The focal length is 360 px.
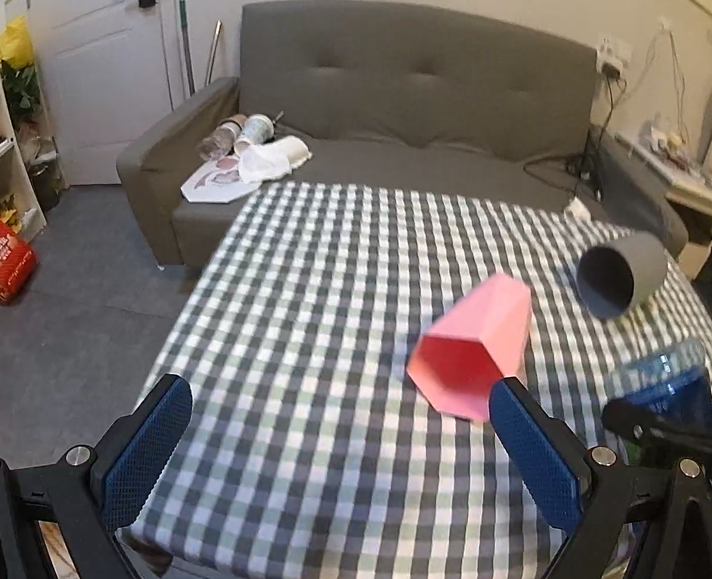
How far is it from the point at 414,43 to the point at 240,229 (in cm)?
89.7

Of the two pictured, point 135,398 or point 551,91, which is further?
point 551,91

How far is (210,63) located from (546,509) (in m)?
1.39

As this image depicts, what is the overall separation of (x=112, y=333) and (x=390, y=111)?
1.04 meters

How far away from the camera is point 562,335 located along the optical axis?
0.27m

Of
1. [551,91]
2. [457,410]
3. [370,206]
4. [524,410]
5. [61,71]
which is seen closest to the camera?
[524,410]

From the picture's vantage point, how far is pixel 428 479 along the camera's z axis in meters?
0.19

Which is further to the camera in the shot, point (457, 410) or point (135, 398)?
point (135, 398)

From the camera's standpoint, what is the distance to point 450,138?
1026 mm

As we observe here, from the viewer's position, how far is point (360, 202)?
0.40 m

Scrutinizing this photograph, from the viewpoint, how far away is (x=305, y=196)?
403mm

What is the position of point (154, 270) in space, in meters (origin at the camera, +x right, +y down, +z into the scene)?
(-0.642, -0.058, 1.029)

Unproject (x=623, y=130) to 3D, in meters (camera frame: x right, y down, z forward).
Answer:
(1.049, -0.597, 1.023)

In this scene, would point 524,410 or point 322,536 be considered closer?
point 524,410

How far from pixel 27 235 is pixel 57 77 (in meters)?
0.75

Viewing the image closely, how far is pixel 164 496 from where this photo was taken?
16.5 cm

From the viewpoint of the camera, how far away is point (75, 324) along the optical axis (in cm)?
85.0

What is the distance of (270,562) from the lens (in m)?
0.15

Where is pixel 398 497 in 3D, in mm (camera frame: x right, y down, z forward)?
(25, 117, 181)

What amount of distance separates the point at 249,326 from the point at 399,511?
16.8 centimetres

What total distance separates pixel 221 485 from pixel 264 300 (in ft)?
0.49

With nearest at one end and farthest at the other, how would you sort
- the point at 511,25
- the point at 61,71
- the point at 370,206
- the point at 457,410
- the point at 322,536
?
the point at 322,536 < the point at 457,410 < the point at 370,206 < the point at 511,25 < the point at 61,71

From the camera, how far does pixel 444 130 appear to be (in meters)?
1.01
